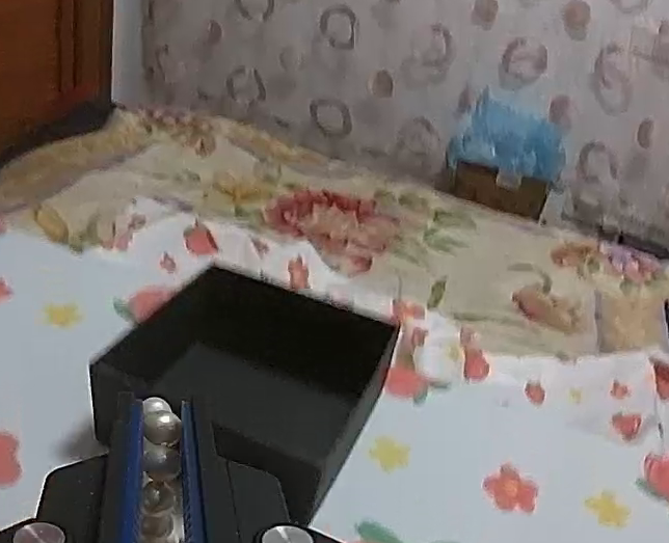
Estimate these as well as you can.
Which has the larger depth value, the spot at pixel (565, 389) or the spot at pixel (405, 300)?
A. the spot at pixel (565, 389)
B. the spot at pixel (405, 300)
Answer: B
What distance is there between the spot at pixel (374, 115) and the spot at pixel (565, 389)?
A. 1370 centimeters
B. 656 centimeters
C. 314 centimeters
D. 150 centimeters
Answer: D
When you look at this picture and think about how far things are from the camera, which would you say is nearer, the spot at pixel (74, 380) or the spot at pixel (374, 115)?
A. the spot at pixel (374, 115)
B. the spot at pixel (74, 380)
Answer: B
Estimate depth: the spot at pixel (576, 190).
A. 1757 centimeters
B. 861 centimeters
C. 422 centimeters
D. 206 centimeters
Answer: D
If you measured straight from the spot at pixel (31, 368) to the spot at pixel (405, 300) with a ruler, what would you get?
A. 78 centimeters
B. 37 centimeters
Answer: A
